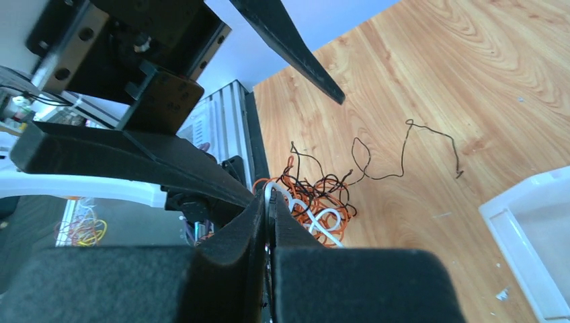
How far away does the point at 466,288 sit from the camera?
0.301 meters

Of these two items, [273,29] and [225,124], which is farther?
[225,124]

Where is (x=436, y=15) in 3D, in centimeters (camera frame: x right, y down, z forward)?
(25.5, -23.8, 47.2)

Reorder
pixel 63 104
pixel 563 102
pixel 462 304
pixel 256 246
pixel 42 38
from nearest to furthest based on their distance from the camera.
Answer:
pixel 256 246 < pixel 42 38 < pixel 462 304 < pixel 563 102 < pixel 63 104

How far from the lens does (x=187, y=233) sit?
52.7 cm

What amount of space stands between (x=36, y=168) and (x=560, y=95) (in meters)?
0.488

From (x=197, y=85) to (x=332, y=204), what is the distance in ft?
0.933

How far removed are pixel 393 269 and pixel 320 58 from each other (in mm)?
575

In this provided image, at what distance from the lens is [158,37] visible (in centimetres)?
13.9

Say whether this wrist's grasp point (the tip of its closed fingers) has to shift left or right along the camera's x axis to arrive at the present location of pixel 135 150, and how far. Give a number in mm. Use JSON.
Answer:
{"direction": "left", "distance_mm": 70}

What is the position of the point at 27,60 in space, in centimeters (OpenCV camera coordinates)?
(-10.4, -4.1, 11.8)

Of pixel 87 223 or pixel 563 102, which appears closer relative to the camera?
pixel 563 102

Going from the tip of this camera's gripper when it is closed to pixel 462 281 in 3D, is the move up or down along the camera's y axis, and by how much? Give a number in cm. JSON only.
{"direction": "down", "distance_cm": 11.1}

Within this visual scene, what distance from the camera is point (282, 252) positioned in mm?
34

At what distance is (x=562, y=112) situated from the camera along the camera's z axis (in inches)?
12.92

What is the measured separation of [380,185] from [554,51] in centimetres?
27.1

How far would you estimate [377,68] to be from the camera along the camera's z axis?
1.588 feet

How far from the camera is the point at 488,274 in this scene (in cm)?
29.7

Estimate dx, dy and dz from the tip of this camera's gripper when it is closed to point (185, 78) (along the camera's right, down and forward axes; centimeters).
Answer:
(-5.4, -7.0, 3.0)

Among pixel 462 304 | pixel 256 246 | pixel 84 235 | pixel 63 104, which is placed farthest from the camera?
pixel 84 235

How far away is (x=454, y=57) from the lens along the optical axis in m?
0.423

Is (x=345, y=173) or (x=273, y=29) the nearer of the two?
(x=273, y=29)

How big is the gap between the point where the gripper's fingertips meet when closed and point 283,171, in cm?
31.8

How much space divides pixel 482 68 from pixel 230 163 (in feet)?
1.377

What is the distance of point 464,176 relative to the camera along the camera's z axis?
0.348 meters

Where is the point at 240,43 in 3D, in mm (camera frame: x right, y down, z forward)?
(-85, -238, 592)

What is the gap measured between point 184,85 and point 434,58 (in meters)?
0.408
